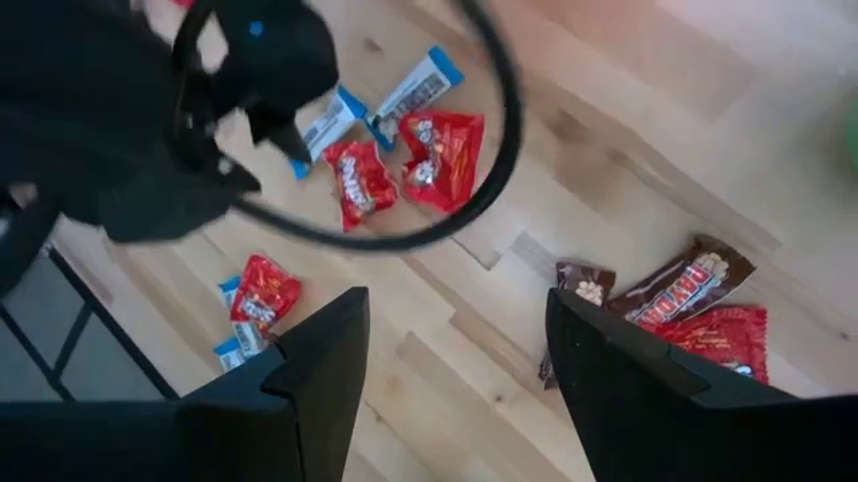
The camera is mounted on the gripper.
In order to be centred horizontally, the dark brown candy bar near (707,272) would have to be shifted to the left.
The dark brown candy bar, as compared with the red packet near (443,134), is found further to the right in the image.
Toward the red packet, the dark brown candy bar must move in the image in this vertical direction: up.
